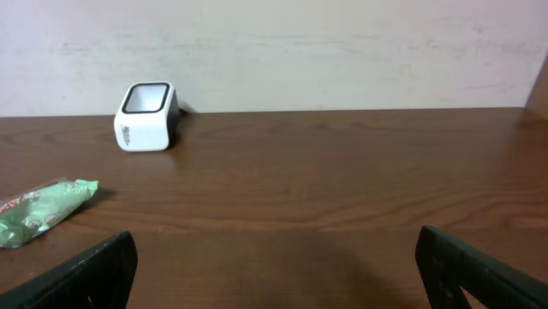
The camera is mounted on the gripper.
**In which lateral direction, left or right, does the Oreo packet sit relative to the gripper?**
left

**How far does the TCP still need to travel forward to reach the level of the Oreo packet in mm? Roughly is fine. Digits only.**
189

